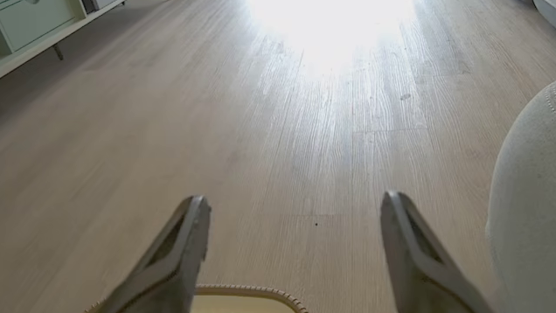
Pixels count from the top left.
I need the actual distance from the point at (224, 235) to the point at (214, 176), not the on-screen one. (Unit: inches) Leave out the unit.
7.9
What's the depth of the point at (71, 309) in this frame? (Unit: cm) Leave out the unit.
74.6
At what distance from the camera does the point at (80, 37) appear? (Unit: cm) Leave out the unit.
221.1
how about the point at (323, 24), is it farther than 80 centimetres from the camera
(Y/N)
Y
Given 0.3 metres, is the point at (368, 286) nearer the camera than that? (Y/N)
N
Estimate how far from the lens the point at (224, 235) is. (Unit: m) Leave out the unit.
0.833
